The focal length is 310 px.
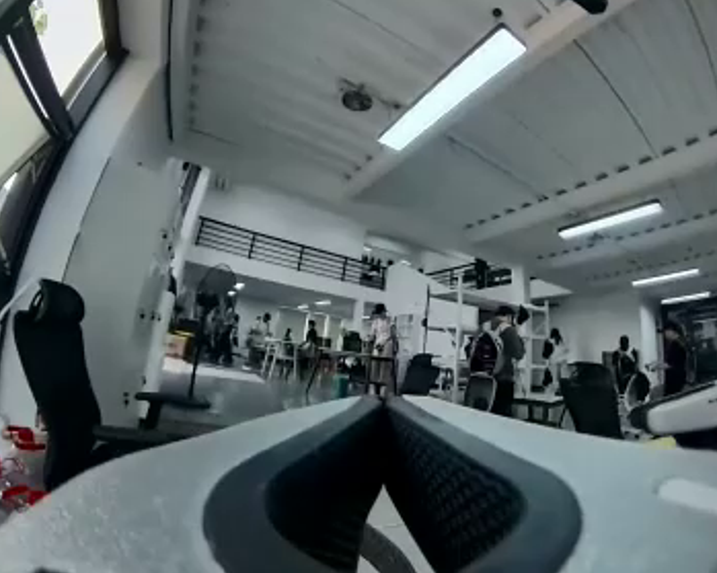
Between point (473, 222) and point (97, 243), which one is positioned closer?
point (97, 243)

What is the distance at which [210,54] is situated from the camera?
70.23 inches

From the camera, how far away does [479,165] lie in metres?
2.708

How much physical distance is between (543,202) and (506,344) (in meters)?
1.704

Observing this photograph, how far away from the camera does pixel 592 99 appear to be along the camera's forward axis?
164.7 cm

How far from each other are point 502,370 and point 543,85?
2.590 metres

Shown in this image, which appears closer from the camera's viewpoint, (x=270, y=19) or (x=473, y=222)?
(x=270, y=19)

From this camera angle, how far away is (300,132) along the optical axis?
261.9 centimetres

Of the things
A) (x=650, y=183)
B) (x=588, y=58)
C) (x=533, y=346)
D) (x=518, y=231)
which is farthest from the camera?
(x=533, y=346)

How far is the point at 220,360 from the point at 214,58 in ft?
16.763

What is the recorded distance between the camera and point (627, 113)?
5.473 feet

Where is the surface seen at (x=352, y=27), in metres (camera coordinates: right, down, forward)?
(-0.061, -1.564, 1.503)

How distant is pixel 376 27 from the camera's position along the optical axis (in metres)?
1.484

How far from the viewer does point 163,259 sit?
1.788 m

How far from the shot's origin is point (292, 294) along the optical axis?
18.683 ft

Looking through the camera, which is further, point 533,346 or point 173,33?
point 533,346

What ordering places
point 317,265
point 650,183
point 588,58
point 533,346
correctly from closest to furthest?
point 588,58 < point 650,183 < point 533,346 < point 317,265

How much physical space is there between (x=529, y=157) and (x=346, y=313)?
4193mm

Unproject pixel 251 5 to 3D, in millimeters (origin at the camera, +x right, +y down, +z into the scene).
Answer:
(-686, -1671, 1384)

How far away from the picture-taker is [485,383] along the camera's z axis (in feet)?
9.499

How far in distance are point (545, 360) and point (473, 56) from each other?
14.007ft

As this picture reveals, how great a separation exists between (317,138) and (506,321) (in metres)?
2.738

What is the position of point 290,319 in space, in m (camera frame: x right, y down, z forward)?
(-1.300, 0.641, 5.952)
